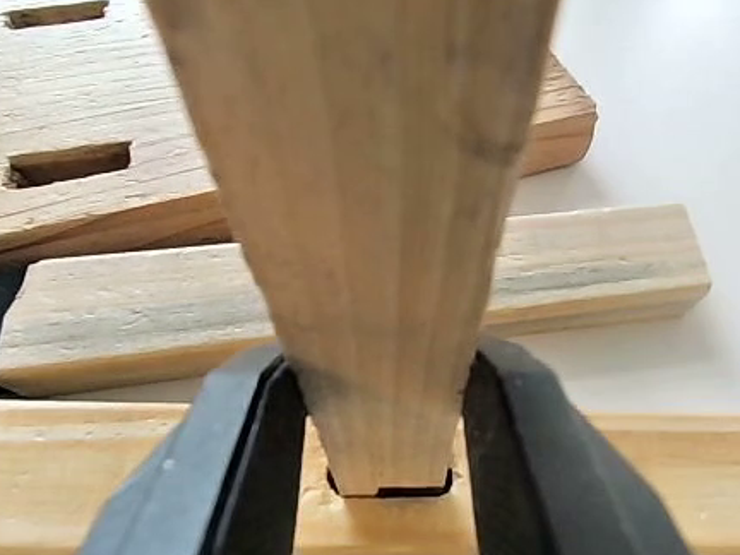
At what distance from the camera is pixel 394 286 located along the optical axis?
6.0 centimetres

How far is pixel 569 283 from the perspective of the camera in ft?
0.473

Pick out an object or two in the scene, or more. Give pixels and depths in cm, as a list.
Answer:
- crossbar (362, 134): 4.8 cm

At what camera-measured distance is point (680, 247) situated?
5.88 inches

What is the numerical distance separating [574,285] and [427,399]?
83 millimetres

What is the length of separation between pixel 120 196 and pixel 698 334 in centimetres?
17.1

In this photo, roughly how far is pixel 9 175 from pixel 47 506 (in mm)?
102

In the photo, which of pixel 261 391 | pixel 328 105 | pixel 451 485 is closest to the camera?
pixel 328 105

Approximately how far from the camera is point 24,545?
10.8 cm

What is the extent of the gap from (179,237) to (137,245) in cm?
1.2

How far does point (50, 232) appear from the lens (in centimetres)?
15.2

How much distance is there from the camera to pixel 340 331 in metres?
0.066

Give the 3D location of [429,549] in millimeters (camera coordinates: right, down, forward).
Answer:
(13, 58, 106)

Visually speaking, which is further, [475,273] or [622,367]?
[622,367]

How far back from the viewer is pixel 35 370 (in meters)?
0.131

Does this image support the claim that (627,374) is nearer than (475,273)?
No

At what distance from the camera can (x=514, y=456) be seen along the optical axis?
0.061 metres

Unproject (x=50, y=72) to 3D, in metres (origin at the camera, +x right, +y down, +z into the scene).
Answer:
(-0.109, -0.070, 0.192)
